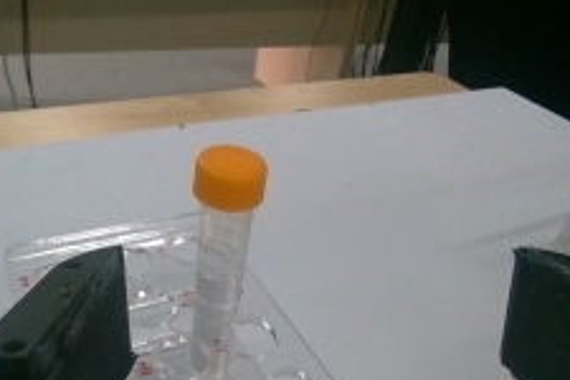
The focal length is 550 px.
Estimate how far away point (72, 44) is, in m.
1.444
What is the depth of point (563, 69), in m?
1.167
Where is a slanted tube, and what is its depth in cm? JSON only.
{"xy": [231, 168], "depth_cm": 15.7}
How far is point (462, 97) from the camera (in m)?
0.579
